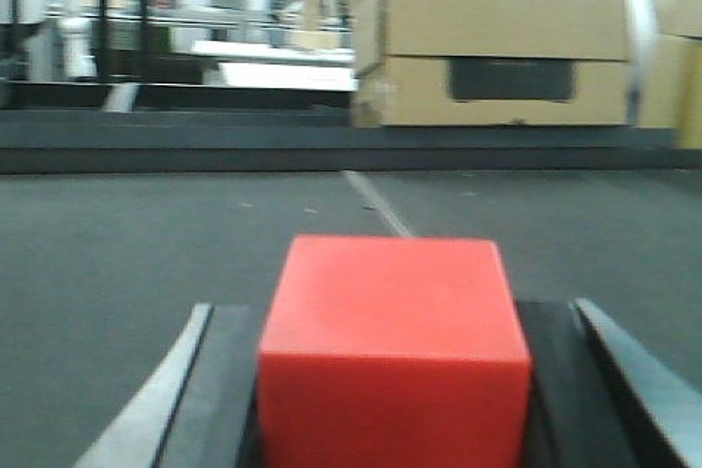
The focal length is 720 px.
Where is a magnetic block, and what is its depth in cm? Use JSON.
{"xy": [397, 367], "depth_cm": 8.7}
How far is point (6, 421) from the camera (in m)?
0.544
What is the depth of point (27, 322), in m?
0.682
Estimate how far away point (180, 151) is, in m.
1.155
